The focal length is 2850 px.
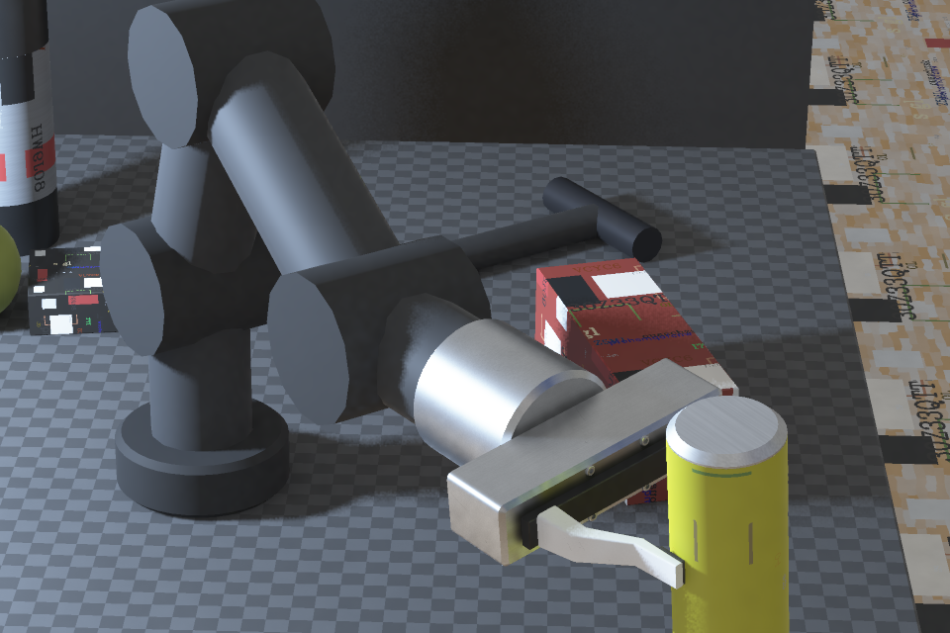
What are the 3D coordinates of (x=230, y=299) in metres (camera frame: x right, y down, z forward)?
(-0.141, -0.010, 1.643)

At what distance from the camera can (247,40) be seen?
5.041ft

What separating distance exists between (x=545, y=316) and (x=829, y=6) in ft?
10.20

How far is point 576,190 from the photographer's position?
207.6cm

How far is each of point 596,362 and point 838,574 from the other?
0.676ft

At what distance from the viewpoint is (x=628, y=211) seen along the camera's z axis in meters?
2.11

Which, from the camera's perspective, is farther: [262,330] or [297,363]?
[262,330]

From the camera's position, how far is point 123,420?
172.7 centimetres

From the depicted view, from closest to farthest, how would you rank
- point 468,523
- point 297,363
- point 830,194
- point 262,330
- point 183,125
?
point 468,523, point 297,363, point 183,125, point 262,330, point 830,194

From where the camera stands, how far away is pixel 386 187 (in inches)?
84.41

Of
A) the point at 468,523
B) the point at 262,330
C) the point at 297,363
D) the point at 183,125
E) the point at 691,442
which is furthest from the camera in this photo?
the point at 262,330

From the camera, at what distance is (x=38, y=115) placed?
6.529 feet

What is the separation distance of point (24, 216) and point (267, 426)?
37.7cm

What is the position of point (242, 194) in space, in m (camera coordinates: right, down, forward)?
(-0.123, -0.065, 1.509)

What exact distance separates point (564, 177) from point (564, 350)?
0.33m

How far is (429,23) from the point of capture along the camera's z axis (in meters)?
2.37

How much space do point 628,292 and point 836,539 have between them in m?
0.23

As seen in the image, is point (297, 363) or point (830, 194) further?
point (830, 194)

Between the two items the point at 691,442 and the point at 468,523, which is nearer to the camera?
the point at 691,442

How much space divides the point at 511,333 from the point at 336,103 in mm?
1053

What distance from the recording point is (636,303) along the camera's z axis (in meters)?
1.80

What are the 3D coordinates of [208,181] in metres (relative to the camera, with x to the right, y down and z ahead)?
(-0.149, -0.075, 1.589)

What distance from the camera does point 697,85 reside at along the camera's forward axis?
2391 mm
